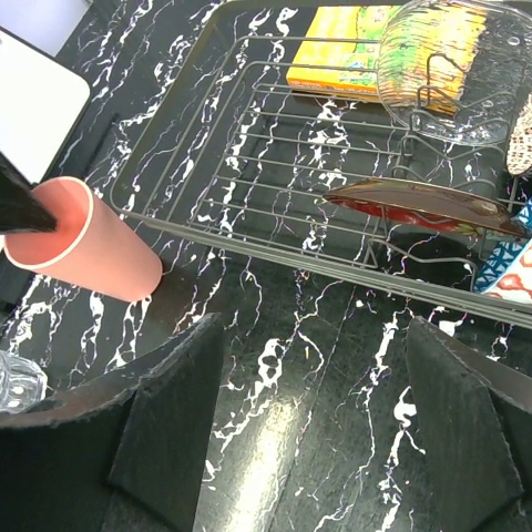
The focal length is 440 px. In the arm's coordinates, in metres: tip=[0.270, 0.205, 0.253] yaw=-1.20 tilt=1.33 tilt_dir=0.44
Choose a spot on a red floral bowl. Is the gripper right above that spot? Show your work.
Red floral bowl: pixel (422, 205)
Going straight down, the gripper lands at: (393, 415)
Error right in the image ≈ 0.043 m
Error up in the image ≈ 0.108 m
Image right, in the arm's axes = (cos(yaw), sin(yaw)) = (cos(-1.20), sin(-1.20)) = (0.362, -0.932)
Image up, in the arm's axes = (-sin(yaw), cos(yaw)) = (0.932, 0.362)
Move = error right × image right + error up × image up = 0.043 × (0.362, -0.932) + 0.108 × (0.932, 0.362) = (0.116, -0.001) m
Target = tip + move = (0.270, 0.205) + (0.116, -0.001) = (0.386, 0.204) m
Distance to move = √(0.116² + (-0.001)²) = 0.116 m
Lined up (within 0.02 m)? 0.116 ≥ 0.02, so no
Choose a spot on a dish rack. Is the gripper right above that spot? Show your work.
Dish rack: pixel (290, 251)
Going straight down, the gripper lands at: (393, 415)
Error right in the image ≈ -0.089 m
Error up in the image ≈ 0.162 m
Image right, in the arm's axes = (cos(yaw), sin(yaw)) = (cos(-1.20), sin(-1.20)) = (0.362, -0.932)
Image up, in the arm's axes = (-sin(yaw), cos(yaw)) = (0.932, 0.362)
Move = error right × image right + error up × image up = -0.089 × (0.362, -0.932) + 0.162 × (0.932, 0.362) = (0.119, 0.142) m
Target = tip + move = (0.270, 0.205) + (0.119, 0.142) = (0.389, 0.347) m
Distance to move = √(0.119² + 0.142²) = 0.185 m
Lined up (within 0.02 m)? 0.185 ≥ 0.02, so no
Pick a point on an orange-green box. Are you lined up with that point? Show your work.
Orange-green box: pixel (346, 50)
Going straight down, the gripper lands at: (393, 415)
Error right in the image ≈ -0.016 m
Error up in the image ≈ 0.399 m
Image right, in the arm's axes = (cos(yaw), sin(yaw)) = (cos(-1.20), sin(-1.20)) = (0.362, -0.932)
Image up, in the arm's axes = (-sin(yaw), cos(yaw)) = (0.932, 0.362)
Move = error right × image right + error up × image up = -0.016 × (0.362, -0.932) + 0.399 × (0.932, 0.362) = (0.366, 0.159) m
Target = tip + move = (0.270, 0.205) + (0.366, 0.159) = (0.636, 0.364) m
Distance to move = √(0.366² + 0.159²) = 0.399 m
Lined up (within 0.02 m)? 0.399 ≥ 0.02, so no
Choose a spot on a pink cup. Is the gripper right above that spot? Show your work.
Pink cup: pixel (84, 244)
Going straight down, the gripper lands at: (393, 415)
Error right in the image ≈ -0.223 m
Error up in the image ≈ 0.127 m
Image right, in the arm's axes = (cos(yaw), sin(yaw)) = (cos(-1.20), sin(-1.20)) = (0.362, -0.932)
Image up, in the arm's axes = (-sin(yaw), cos(yaw)) = (0.932, 0.362)
Move = error right × image right + error up × image up = -0.223 × (0.362, -0.932) + 0.127 × (0.932, 0.362) = (0.038, 0.254) m
Target = tip + move = (0.270, 0.205) + (0.038, 0.254) = (0.308, 0.459) m
Distance to move = √(0.038² + 0.254²) = 0.257 m
Lined up (within 0.02 m)? 0.257 ≥ 0.02, so no
